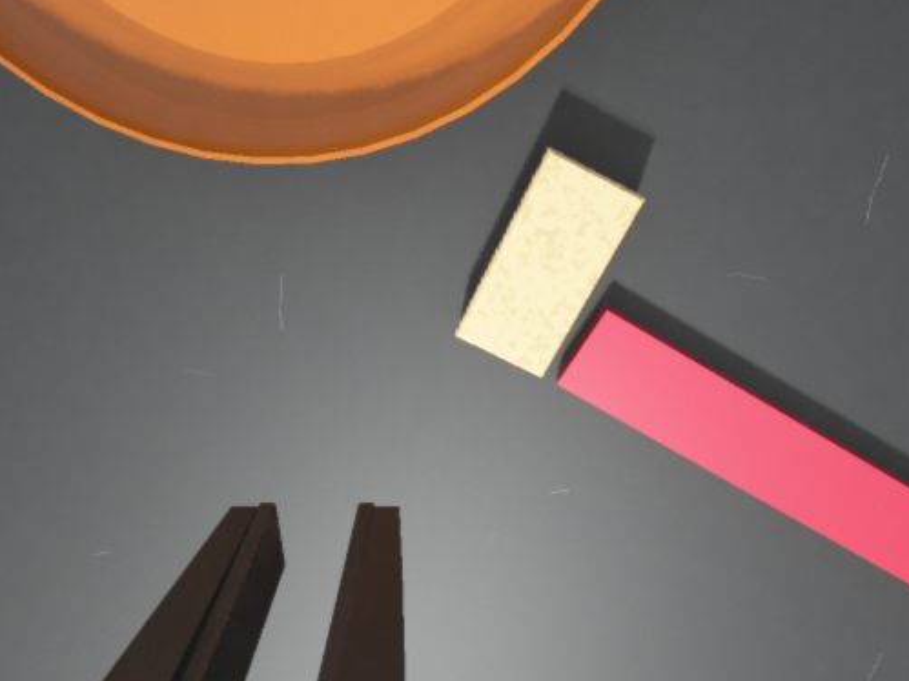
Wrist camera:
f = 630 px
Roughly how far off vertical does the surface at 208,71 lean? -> 71 deg
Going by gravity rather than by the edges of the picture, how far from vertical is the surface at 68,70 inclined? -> 52 deg
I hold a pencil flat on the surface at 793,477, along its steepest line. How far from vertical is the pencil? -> 90 deg
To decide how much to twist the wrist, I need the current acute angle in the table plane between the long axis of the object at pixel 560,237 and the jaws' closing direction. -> 65 deg
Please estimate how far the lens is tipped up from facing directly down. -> 20 deg
